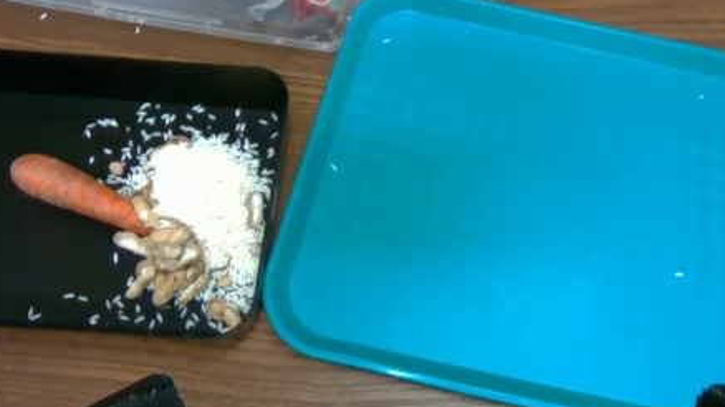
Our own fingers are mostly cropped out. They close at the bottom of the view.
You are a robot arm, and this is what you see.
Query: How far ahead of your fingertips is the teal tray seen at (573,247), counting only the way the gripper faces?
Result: 26.0cm
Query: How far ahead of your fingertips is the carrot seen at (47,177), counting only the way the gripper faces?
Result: 24.6cm
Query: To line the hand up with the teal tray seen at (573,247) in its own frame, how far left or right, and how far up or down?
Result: right by 9.4cm / down by 11.5cm
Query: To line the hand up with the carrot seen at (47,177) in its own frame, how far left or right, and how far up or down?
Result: left by 25.2cm / down by 5.7cm
